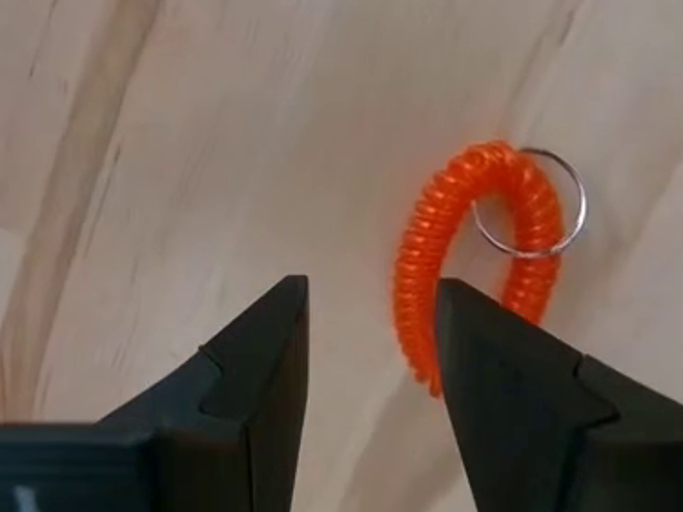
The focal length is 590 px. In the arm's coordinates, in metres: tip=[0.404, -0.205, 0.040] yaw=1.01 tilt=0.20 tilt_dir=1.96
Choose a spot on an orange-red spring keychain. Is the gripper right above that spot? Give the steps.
Orange-red spring keychain: at (478, 252)
Going straight down, the gripper lands at: (356, 264)
Error right in the image: about 0.028 m
Error up in the image: about 0.002 m
Image right, in the arm's axes = (cos(yaw), sin(yaw)) = (cos(1.01), sin(1.01)) = (0.532, 0.847)
Image up, in the arm's axes = (-sin(yaw), cos(yaw)) = (-0.847, 0.532)
Move = error right * image right + error up * image up = 0.028 * (0.532, 0.847) + 0.002 * (-0.847, 0.532) = (0.013, 0.025) m
New position = tip + move = (0.404, -0.205) + (0.013, 0.025) = (0.417, -0.180) m
Distance to move = sqrt(0.013^2 + 0.025^2) = 0.028 m
Lined up (within 0.02 m)? 0.028 >= 0.02, so no
